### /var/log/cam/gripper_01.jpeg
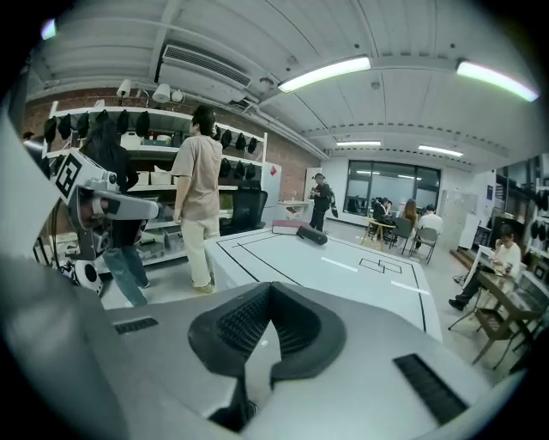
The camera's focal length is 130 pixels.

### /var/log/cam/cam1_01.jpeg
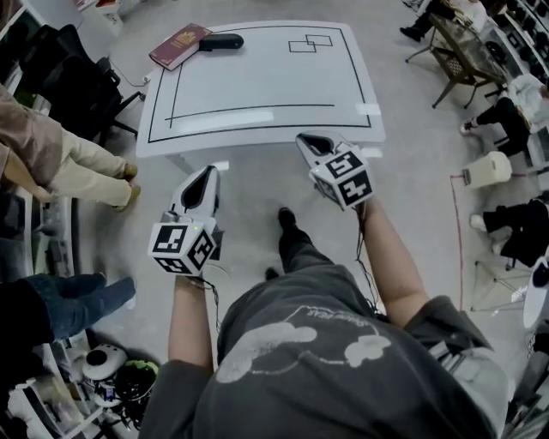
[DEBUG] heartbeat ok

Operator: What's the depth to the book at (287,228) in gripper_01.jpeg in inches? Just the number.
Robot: 27.0
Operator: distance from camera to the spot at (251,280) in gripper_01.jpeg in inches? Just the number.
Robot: 12.8
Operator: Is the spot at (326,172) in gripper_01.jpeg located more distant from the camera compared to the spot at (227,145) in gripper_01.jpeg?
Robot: Yep.
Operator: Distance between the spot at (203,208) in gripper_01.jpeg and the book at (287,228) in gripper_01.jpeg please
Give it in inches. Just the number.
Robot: 26.0
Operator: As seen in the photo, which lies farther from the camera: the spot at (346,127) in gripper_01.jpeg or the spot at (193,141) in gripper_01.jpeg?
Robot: spot at (346,127) in gripper_01.jpeg
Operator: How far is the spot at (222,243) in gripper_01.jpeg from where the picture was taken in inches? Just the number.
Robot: 20.4
